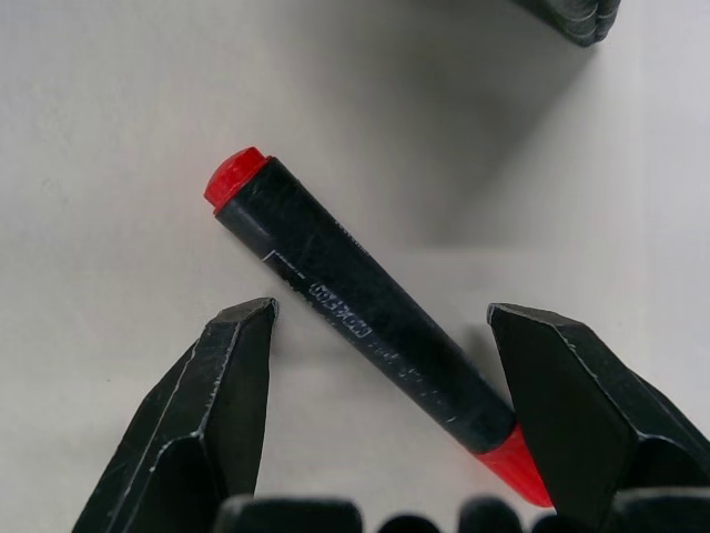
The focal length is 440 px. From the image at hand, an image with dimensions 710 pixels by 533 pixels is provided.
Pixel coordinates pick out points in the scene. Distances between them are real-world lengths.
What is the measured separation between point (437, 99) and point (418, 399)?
7.7 centimetres

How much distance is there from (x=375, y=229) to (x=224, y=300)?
1.61 inches

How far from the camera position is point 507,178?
0.403ft

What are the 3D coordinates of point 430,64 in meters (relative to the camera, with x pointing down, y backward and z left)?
(-0.054, -0.116, -0.021)

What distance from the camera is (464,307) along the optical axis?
11.9cm

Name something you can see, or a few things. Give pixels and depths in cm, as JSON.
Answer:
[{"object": "red marker", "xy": [366, 312], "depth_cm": 9.8}]

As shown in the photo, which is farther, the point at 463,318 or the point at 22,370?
the point at 463,318

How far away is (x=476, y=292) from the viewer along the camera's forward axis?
11.9 cm

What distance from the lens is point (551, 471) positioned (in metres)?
0.079

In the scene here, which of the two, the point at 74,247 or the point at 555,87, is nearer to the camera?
the point at 74,247

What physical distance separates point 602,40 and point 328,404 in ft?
0.451

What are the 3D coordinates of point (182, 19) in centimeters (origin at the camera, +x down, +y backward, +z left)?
(-5.7, -10.0, 3.9)

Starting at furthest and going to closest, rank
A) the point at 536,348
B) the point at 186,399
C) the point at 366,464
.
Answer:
the point at 366,464
the point at 536,348
the point at 186,399

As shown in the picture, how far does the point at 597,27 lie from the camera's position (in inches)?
4.84

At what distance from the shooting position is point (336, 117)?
0.110 meters

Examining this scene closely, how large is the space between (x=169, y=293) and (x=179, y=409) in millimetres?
42

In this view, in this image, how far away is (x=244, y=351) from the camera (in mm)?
79

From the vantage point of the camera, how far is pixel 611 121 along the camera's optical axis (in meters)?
0.138
